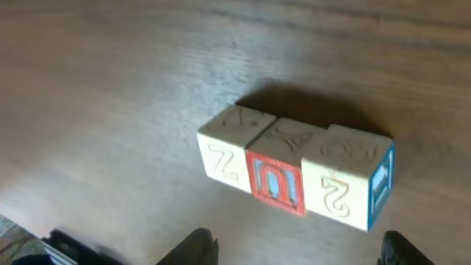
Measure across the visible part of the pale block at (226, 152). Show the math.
Real size ≈ 3.9 cm
Endpoints: (218, 179), (242, 107)
Apparent size = √((242 - 218)² + (179 - 107)²) = 76 px
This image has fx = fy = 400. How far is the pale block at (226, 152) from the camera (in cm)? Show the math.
Depth = focal length · real size / apparent size = 400 · 3.9 / 76 = 20.5 cm
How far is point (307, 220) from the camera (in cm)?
23.5
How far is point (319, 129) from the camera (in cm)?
19.2
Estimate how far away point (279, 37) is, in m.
0.181
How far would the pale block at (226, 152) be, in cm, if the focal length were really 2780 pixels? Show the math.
Depth = focal length · real size / apparent size = 2780 · 3.9 / 76 = 142.7 cm
